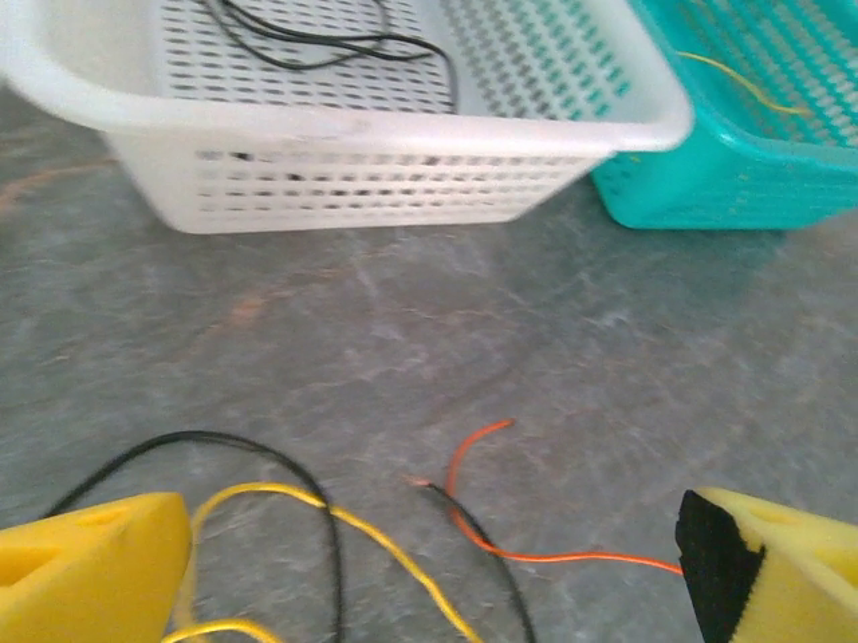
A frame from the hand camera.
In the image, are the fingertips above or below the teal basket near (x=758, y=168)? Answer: Below
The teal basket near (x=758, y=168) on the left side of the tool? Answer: No
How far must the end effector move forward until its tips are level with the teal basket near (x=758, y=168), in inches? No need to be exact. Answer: 8 inches
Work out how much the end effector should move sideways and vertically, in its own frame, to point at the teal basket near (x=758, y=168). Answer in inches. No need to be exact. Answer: Right 7 inches, up 1 inch
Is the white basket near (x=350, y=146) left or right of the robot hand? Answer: Left
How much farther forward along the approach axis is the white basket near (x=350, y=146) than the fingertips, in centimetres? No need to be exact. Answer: 10 centimetres
